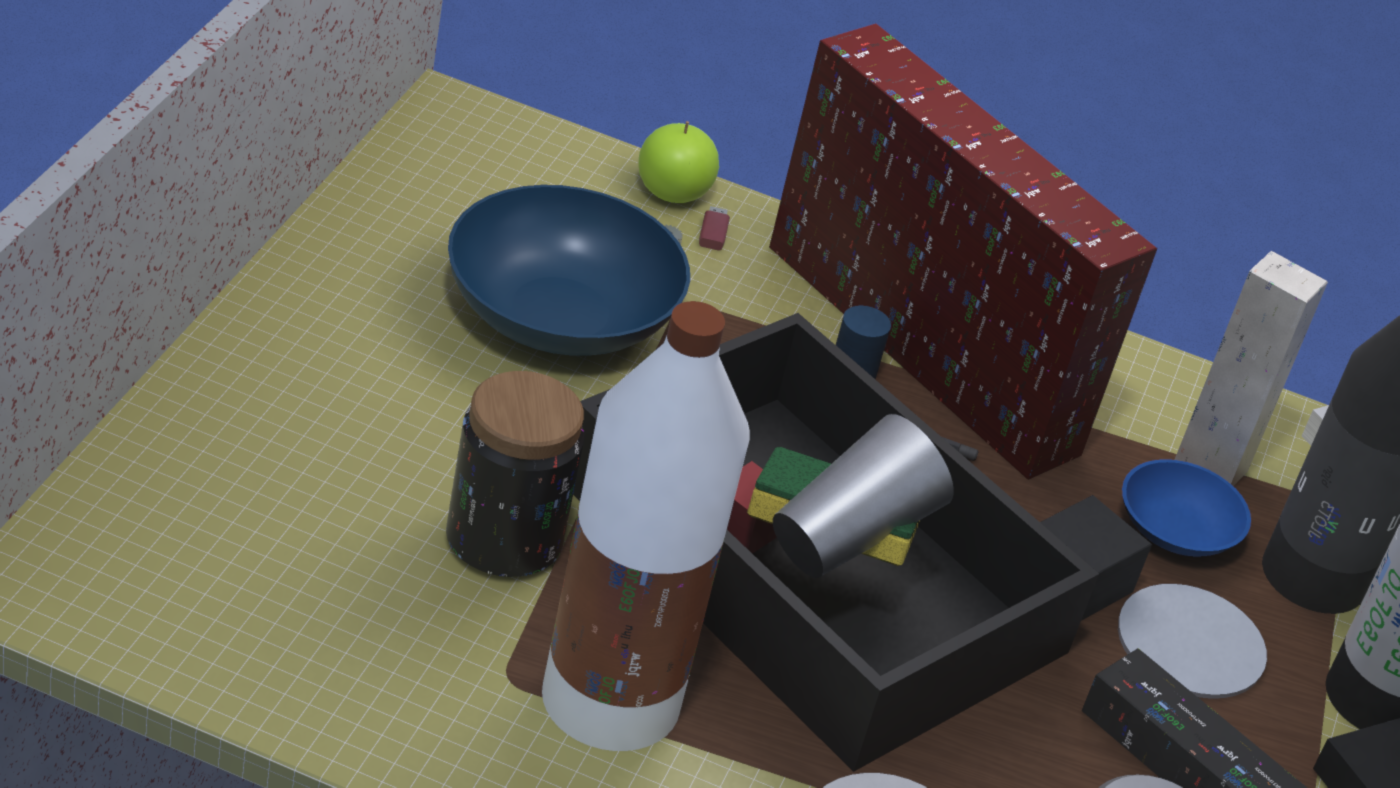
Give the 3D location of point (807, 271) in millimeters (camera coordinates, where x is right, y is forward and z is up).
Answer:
(82, 2013, 94)

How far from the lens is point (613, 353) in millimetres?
1912

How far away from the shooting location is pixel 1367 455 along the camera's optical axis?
5.727 feet

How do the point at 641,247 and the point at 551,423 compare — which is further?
the point at 641,247

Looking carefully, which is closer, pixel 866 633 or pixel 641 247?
pixel 866 633

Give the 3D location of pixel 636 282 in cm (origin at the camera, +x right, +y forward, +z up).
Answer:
(-4.7, 195.8, 8.3)

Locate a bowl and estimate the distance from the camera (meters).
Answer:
(567, 268), 1.970 meters

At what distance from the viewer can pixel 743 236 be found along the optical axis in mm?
2048

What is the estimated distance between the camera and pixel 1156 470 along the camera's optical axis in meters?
1.891

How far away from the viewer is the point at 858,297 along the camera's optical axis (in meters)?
1.974

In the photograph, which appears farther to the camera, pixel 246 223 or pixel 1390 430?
pixel 246 223

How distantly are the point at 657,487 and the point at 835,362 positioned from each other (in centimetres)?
38.2

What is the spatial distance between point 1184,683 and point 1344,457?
0.608 feet

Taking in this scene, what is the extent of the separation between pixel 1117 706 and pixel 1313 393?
166.8 cm

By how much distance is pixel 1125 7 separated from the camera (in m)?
3.910

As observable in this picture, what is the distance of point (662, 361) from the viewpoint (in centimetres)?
146.7

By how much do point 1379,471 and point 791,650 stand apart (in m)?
0.421

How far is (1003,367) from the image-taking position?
187.0 centimetres
